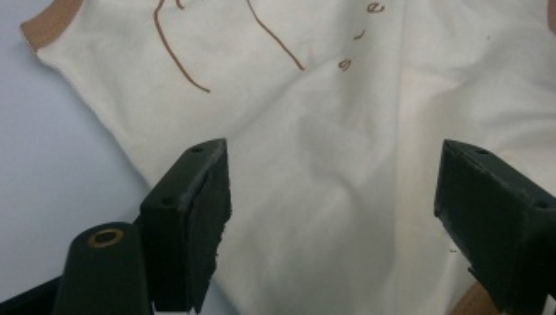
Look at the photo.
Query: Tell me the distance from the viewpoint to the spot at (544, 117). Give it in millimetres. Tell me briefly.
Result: The spot at (544, 117) sits 172 millimetres from the camera.
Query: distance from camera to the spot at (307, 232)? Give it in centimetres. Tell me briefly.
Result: From where the picture was taken, the spot at (307, 232) is about 13.2 centimetres away.
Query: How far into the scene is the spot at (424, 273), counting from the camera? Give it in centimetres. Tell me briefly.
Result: From the lens, the spot at (424, 273) is about 13.0 centimetres away.
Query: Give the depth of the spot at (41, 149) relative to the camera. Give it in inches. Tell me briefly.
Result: The estimated depth of the spot at (41, 149) from the camera is 5.4 inches.
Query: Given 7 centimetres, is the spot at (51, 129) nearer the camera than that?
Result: no
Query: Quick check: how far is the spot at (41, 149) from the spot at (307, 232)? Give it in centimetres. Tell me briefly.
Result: Going straight from the spot at (41, 149) to the spot at (307, 232) covers 9.9 centimetres.
